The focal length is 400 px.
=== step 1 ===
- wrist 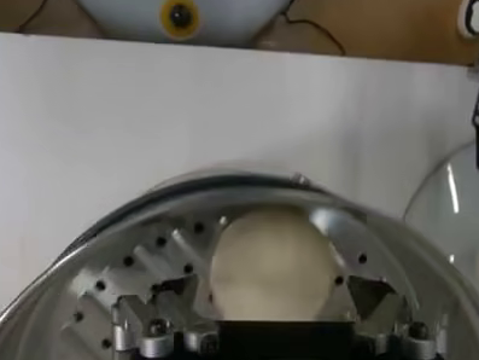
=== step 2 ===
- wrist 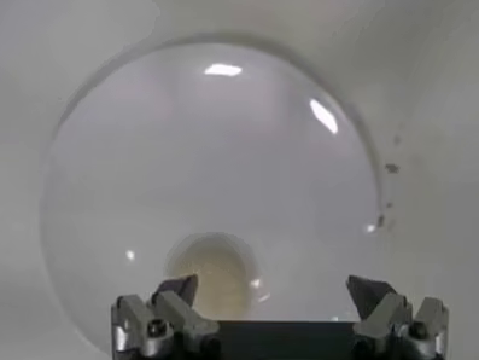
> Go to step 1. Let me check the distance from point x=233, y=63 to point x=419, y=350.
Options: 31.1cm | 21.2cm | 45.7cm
31.1cm
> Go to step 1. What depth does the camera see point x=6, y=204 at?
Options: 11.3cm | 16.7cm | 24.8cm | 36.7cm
36.7cm
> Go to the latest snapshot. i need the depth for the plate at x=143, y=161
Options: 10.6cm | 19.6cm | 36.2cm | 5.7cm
36.2cm
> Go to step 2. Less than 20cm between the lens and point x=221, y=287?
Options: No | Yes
No
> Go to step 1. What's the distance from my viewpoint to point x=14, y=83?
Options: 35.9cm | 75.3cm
35.9cm
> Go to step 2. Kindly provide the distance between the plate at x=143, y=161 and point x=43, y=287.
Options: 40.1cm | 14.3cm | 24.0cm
14.3cm
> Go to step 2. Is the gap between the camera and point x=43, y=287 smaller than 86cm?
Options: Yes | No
Yes
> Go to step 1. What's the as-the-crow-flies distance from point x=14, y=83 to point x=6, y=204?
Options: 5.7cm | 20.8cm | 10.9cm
10.9cm
